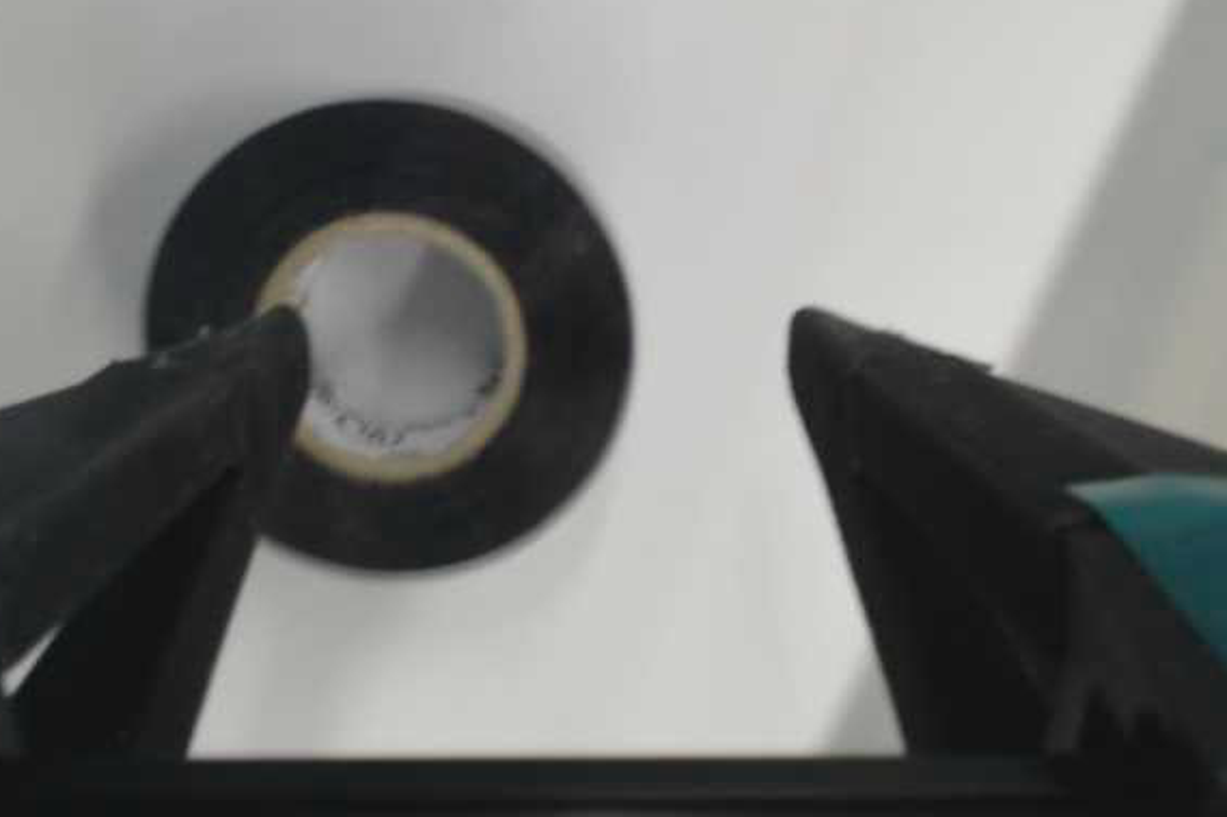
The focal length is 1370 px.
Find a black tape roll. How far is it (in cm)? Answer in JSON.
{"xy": [568, 350], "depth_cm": 18.8}
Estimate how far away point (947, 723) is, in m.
0.124
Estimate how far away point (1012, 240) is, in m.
0.208
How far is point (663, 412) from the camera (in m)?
0.214
